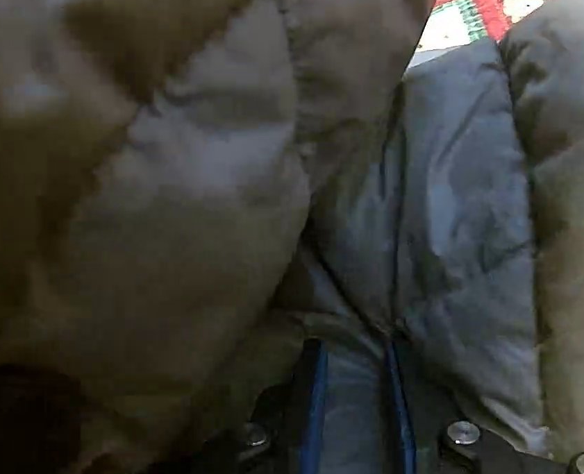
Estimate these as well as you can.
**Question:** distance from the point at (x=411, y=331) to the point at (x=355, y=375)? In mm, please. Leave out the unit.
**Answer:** 19

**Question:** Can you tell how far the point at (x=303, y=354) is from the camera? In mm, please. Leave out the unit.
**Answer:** 103

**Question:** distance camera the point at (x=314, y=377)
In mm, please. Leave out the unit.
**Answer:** 94

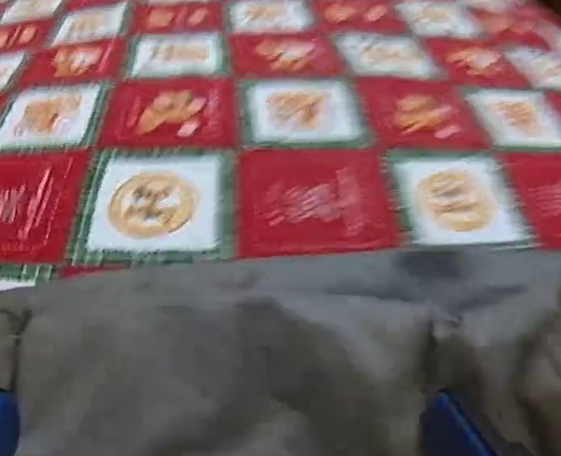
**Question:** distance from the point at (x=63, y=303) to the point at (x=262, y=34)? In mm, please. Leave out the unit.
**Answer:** 324

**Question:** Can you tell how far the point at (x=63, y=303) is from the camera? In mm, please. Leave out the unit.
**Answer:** 200

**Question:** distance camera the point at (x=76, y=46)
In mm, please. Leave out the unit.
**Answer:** 414

